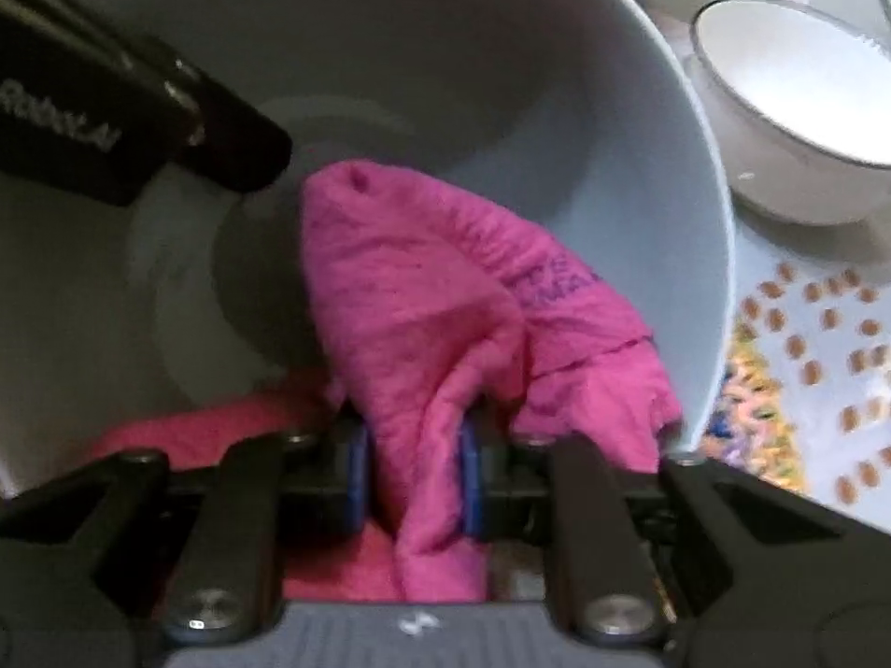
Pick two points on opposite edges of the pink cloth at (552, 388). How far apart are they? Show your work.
Actual size ≈ 6.1 cm
Opposite edges: (332, 379), (671, 393)
Apparent size = √((671 − 332)² + (393 − 379)²) = 339 px
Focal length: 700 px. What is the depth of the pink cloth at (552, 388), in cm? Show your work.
Distance from the camera = focal length × actual size ÷ apparent size = 700 × 6.1 ÷ 339 = 12.6 cm
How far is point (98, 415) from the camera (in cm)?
13.5
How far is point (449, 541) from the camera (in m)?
0.103
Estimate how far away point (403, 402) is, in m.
0.118
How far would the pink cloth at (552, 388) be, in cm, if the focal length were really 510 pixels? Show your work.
Distance from the camera = focal length × actual size ÷ apparent size = 510 × 6.1 ÷ 339 = 9.2 cm
